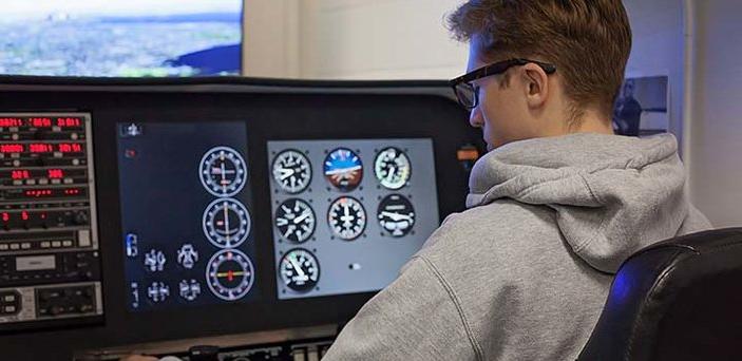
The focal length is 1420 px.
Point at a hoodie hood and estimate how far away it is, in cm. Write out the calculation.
Position in the image: (593, 190)
Edge pixels: (473, 169), (688, 205)
Span in the image = sqrt((688 - 473)^2 + (205 - 169)^2) = 218 px
Real span ≈ 28.6 cm
Distance = focal length * real span / span in the image = 1420 * 28.6 / 218 = 186.3 cm
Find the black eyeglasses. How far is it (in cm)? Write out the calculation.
Position in the image: (492, 69)
Edge pixels: (454, 92), (553, 64)
Span in the image = sqrt((553 - 454)^2 + (92 - 64)^2) = 103 px
Real span ≈ 15.2 cm
Distance = focal length * real span / span in the image = 1420 * 15.2 / 103 = 209.6 cm
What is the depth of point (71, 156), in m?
2.380
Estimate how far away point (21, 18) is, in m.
2.535
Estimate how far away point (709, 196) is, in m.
2.429
